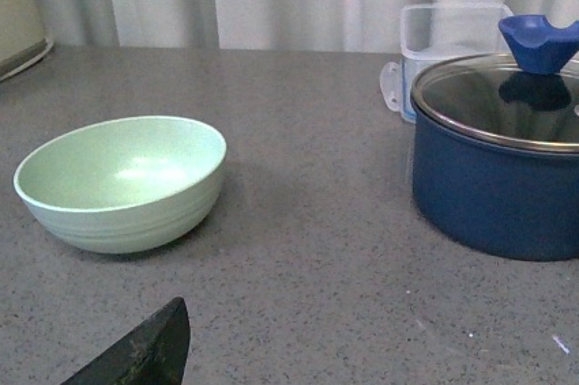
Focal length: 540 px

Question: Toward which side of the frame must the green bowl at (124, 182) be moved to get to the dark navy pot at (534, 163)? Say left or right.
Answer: Right.

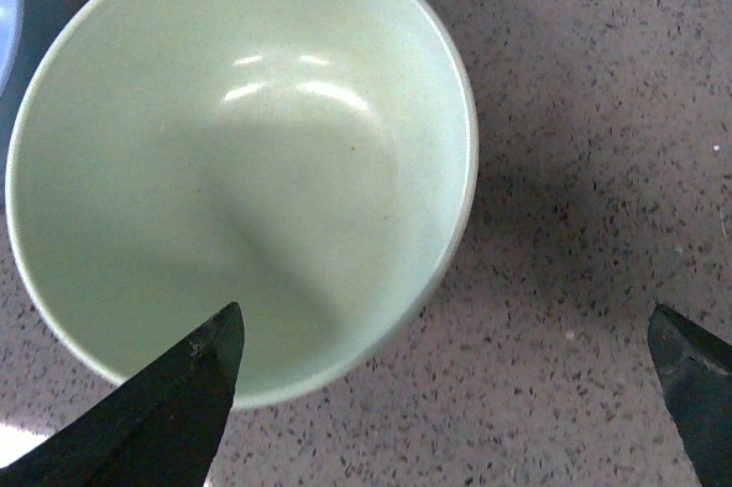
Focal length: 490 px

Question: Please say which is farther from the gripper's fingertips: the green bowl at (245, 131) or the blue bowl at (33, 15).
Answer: The blue bowl.

